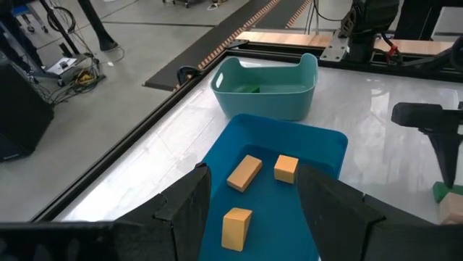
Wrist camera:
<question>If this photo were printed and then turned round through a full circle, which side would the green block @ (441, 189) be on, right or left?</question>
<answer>right</answer>
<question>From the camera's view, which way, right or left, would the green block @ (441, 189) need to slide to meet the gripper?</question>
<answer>left</answer>
